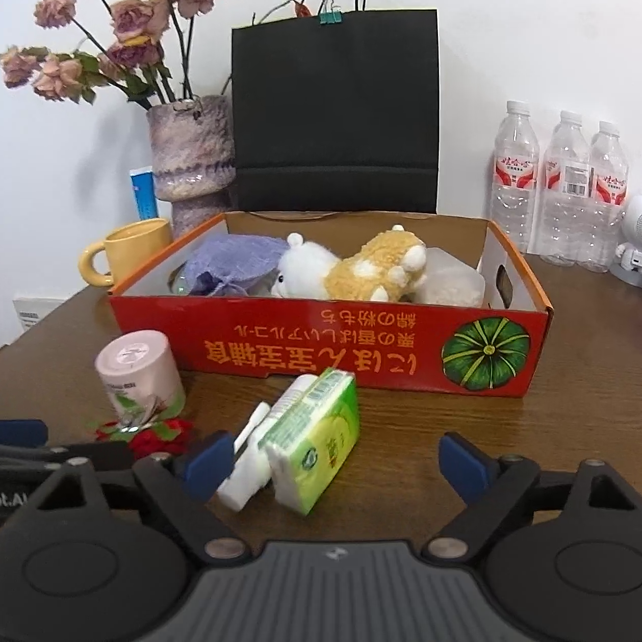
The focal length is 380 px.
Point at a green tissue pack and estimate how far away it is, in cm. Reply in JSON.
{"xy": [308, 445], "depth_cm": 17.1}
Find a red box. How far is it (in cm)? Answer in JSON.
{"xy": [486, 350], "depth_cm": 23.4}
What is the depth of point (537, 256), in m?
0.51
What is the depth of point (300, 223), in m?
0.44
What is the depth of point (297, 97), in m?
0.38
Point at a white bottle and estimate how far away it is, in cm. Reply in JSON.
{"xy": [512, 187], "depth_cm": 43.6}
